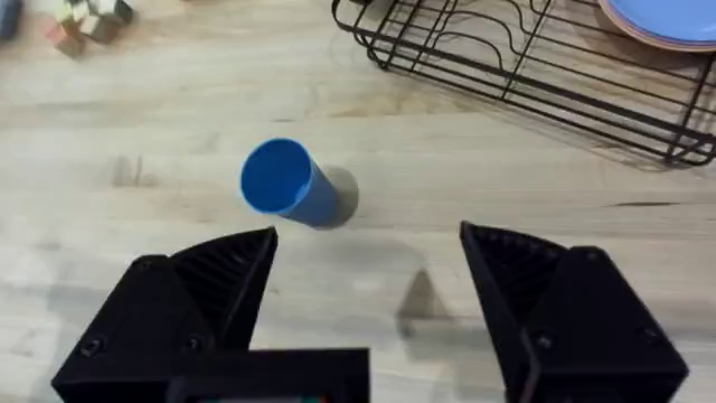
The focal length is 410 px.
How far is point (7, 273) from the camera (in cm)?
58.6
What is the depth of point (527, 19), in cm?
47.4
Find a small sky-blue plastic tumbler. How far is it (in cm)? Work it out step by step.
Position in the image: (286, 188)
Endpoints: (243, 167), (334, 191)
Apparent span = sqrt((334 - 243)^2 + (191 - 167)^2) = 94 px
True span ≈ 9.8 cm
Distance = focal length * true span / apparent span = 410 * 9.8 / 94 = 42.7 cm
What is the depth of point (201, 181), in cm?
53.6
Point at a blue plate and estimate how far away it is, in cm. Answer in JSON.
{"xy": [679, 20], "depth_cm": 40.5}
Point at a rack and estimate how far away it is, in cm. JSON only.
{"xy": [535, 54], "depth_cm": 46.0}
